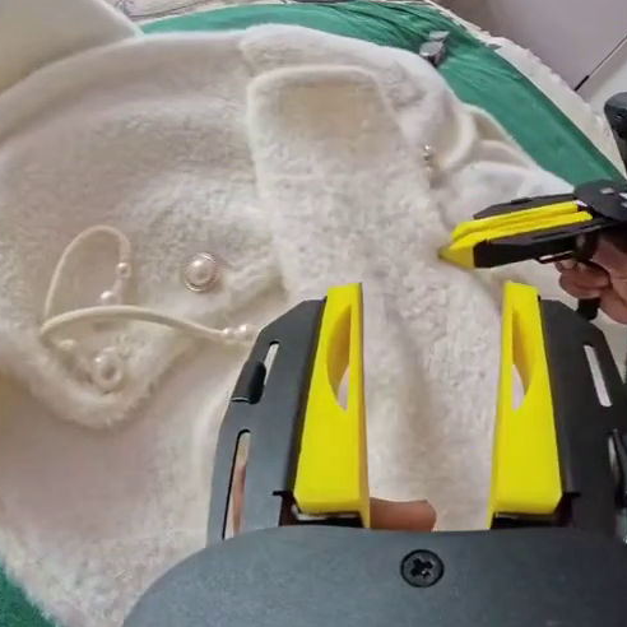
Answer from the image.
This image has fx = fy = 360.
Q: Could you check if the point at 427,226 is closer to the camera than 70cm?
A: yep
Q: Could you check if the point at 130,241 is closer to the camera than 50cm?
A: yep
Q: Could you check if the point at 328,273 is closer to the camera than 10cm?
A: nope
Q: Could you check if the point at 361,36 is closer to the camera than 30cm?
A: nope
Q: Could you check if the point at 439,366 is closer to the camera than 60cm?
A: yep
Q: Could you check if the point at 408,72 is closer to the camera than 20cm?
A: nope
